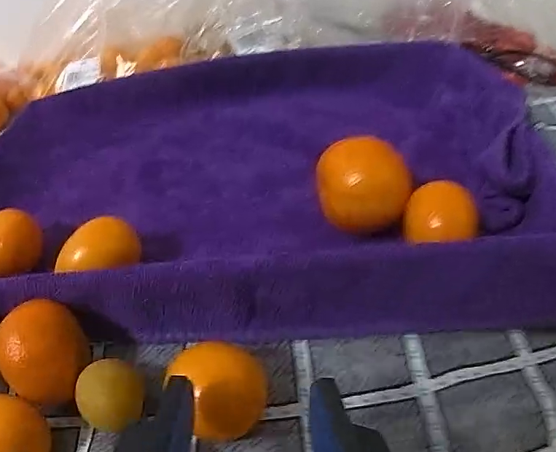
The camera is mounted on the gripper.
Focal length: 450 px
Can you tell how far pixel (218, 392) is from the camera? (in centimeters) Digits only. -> 12.9
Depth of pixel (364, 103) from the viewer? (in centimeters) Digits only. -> 29.3
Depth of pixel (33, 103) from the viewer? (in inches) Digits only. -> 12.2
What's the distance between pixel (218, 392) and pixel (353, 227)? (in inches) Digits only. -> 3.6
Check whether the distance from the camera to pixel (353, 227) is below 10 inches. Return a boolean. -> true
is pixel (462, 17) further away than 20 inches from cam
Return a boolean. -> false
